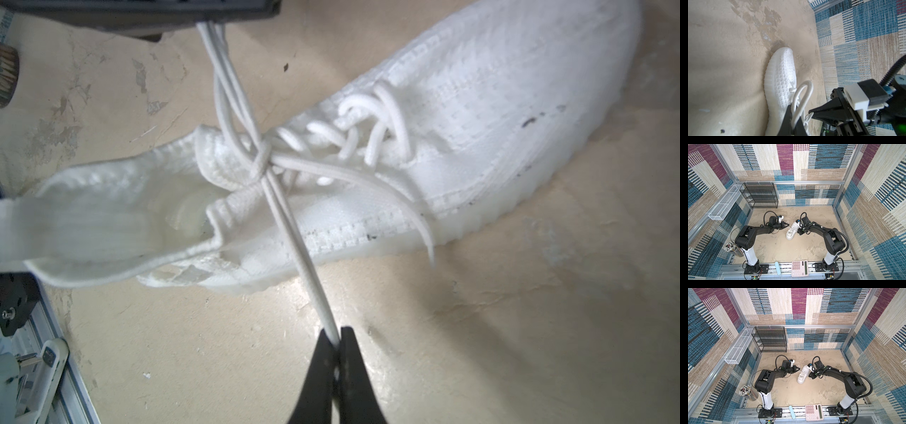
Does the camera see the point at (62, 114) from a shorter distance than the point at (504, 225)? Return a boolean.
False
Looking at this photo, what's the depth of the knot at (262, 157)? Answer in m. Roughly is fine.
0.09 m.
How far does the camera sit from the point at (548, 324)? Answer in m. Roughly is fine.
0.11 m.
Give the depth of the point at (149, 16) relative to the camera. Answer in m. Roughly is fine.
0.08 m.
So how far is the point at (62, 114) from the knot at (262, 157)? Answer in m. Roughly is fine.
0.36 m.
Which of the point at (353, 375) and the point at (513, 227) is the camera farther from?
The point at (513, 227).
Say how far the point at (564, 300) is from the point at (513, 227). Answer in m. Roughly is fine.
0.04 m.
